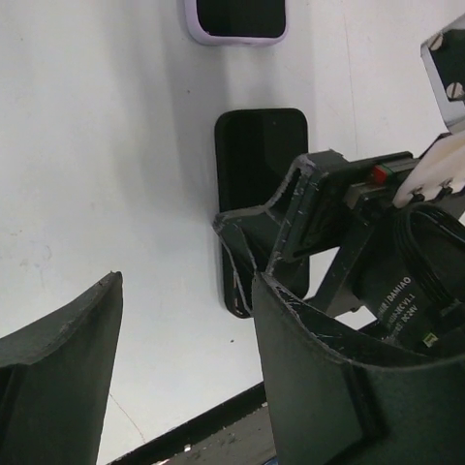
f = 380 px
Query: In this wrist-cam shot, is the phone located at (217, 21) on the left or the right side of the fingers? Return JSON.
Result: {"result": "right"}
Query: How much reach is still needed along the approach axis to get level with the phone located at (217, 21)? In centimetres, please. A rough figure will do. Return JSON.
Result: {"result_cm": 17}
